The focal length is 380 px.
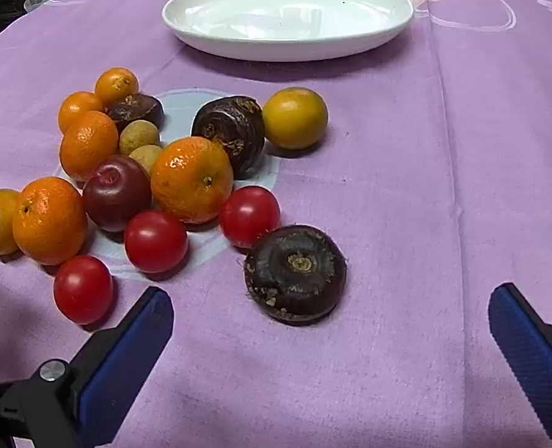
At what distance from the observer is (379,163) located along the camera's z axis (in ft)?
0.703

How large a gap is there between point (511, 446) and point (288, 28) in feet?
1.213

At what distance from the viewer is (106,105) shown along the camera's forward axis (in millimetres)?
250

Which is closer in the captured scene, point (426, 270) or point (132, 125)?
point (426, 270)

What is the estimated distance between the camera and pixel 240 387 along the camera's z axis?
0.462ft

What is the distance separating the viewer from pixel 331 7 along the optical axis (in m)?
0.373

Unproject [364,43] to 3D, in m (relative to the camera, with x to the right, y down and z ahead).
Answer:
(0.066, -0.139, 0.264)

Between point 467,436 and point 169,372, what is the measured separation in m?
0.121

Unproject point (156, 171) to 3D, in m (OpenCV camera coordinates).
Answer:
(-0.060, -0.025, 0.180)

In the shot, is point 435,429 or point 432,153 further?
point 432,153

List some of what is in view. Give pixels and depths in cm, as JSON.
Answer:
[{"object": "empty white oval dish", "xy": [287, 13], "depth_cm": 36.3}]

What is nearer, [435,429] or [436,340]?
[435,429]

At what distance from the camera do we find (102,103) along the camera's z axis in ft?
0.803

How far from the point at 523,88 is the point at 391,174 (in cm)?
17.1

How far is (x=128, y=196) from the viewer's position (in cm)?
17.4

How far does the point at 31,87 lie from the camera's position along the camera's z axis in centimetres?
31.0

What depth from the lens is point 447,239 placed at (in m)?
0.176

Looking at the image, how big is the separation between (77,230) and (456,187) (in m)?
0.205
